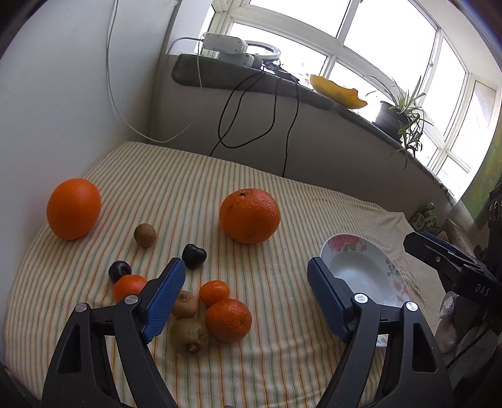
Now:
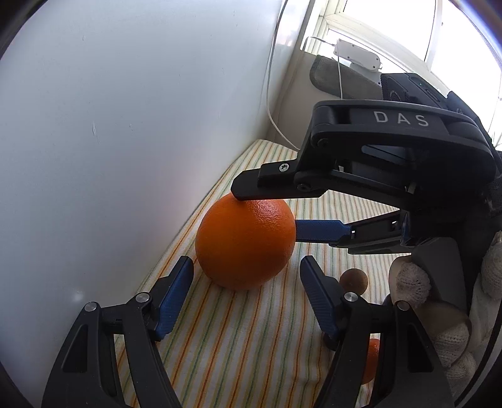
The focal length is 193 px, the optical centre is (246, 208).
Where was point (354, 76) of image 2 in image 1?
[214, 64]
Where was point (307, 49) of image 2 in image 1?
[171, 52]
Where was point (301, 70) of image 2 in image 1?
[167, 71]
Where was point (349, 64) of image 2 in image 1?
[216, 54]
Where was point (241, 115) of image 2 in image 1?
[85, 131]
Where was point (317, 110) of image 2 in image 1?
moved
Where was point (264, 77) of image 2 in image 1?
[105, 95]
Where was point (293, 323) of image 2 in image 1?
[92, 262]
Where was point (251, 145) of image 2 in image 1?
[111, 148]
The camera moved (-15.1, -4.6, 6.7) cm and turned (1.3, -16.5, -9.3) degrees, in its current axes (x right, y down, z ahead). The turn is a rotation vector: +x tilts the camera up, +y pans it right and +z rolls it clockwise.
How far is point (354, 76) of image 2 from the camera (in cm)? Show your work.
Match in image 1: (214, 64)
Lens distortion: too large to triangulate
Depth by eye ≈ 29.5 cm
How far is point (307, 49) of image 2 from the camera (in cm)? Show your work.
Match in image 1: (171, 52)
Lens distortion: too large to triangulate
Depth by eye ≈ 30.3 cm
